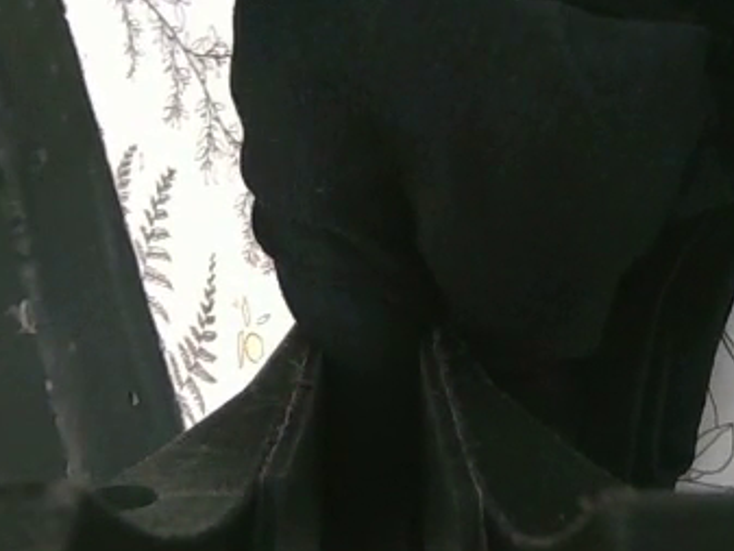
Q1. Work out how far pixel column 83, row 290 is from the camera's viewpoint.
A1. I'd estimate 27.5 cm.

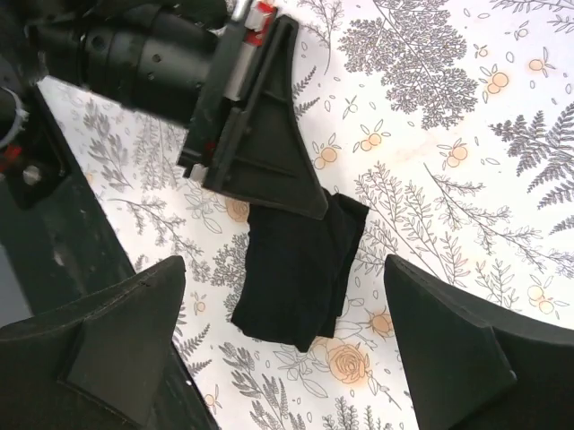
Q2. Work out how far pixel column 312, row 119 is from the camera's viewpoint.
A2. I'd estimate 28.6 cm.

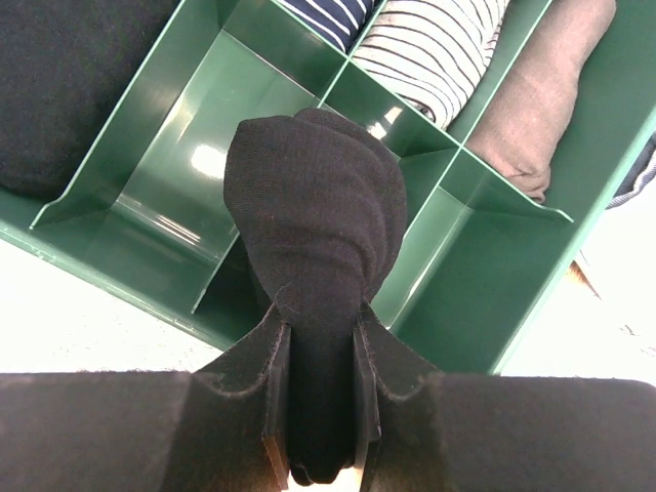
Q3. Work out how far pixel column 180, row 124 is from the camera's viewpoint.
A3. I'd estimate 20.9 cm.

